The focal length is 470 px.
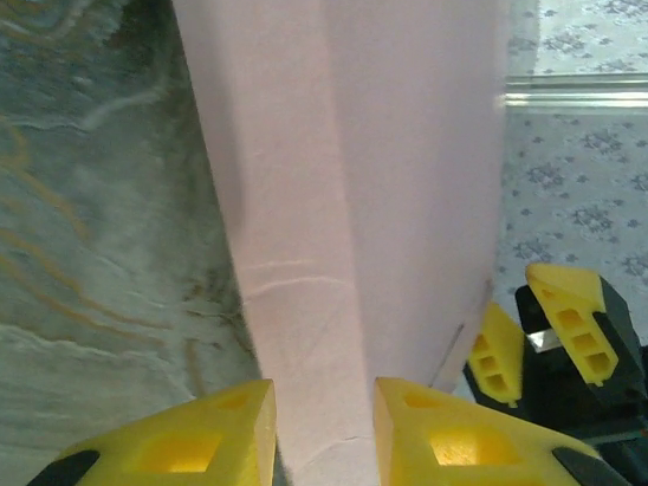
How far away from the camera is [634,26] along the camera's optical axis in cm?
55.8

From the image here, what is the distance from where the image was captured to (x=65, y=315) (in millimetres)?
74

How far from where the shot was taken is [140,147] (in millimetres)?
81

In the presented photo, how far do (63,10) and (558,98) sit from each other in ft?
2.452

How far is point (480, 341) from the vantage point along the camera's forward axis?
0.262 metres

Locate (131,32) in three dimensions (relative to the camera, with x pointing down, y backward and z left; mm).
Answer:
(-36, -76, 32)

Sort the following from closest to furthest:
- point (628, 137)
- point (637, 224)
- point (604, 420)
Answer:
point (604, 420) < point (637, 224) < point (628, 137)

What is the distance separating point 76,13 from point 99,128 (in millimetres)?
17

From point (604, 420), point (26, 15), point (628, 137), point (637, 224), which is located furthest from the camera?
point (628, 137)

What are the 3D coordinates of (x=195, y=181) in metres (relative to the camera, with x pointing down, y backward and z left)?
(-0.013, -0.095, 0.026)

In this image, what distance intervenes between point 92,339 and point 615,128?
747 mm

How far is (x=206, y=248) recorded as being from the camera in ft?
0.331

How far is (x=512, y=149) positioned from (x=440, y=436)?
70.5 cm

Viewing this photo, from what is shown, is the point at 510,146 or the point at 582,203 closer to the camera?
the point at 582,203

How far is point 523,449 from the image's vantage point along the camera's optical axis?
0.064 meters

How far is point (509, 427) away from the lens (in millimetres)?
69

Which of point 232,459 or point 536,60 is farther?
point 536,60

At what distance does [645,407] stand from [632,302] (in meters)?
0.395

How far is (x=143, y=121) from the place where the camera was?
8.1cm

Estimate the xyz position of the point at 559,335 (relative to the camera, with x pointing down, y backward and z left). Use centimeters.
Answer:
(4.8, -24.3, -12.2)

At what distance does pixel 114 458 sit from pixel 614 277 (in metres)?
0.657

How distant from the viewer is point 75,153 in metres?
0.071

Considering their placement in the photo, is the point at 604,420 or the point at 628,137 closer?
the point at 604,420
